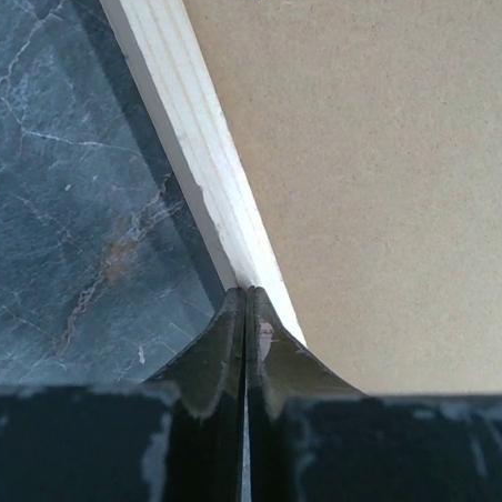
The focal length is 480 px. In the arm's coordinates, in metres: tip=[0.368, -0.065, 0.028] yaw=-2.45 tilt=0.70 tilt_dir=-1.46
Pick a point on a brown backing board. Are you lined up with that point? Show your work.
Brown backing board: at (471, 108)
Where the gripper would land if it went straight down: (221, 274)
Gap right in the picture ≈ 0.087 m
Gap up in the picture ≈ 0.055 m
Picture right, in the arm's axes = (cos(yaw), sin(yaw)) = (cos(-2.45), sin(-2.45)) = (-0.770, -0.638)
Picture up, in the arm's axes = (-sin(yaw), cos(yaw)) = (0.638, -0.770)
Move = gap right · picture right + gap up · picture up = 0.087 · (-0.770, -0.638) + 0.055 · (0.638, -0.770) = (-0.032, -0.098) m
Target = tip + move = (0.368, -0.065) + (-0.032, -0.098) = (0.336, -0.163) m
Length of the move = √((-0.032)² + (-0.098)²) = 0.103 m
Lined up (within 0.02 m)? 0.103 ≥ 0.02, so no
